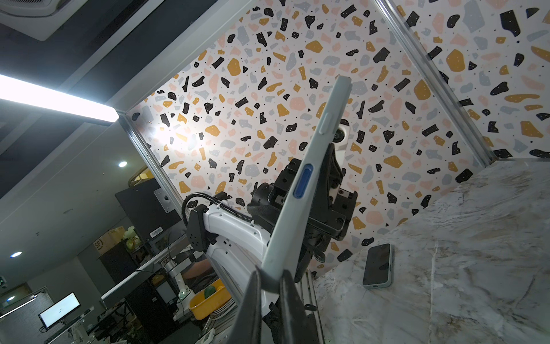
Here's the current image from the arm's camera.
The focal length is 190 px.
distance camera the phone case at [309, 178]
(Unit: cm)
12.2 centimeters.
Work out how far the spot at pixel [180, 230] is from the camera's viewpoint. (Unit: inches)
35.5 inches.
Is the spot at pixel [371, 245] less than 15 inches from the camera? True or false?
False.
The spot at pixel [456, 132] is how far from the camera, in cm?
68.7 centimeters.
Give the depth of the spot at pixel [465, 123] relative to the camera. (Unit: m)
0.659 meters.
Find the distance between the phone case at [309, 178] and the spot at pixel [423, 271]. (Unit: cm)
51.9 centimeters.
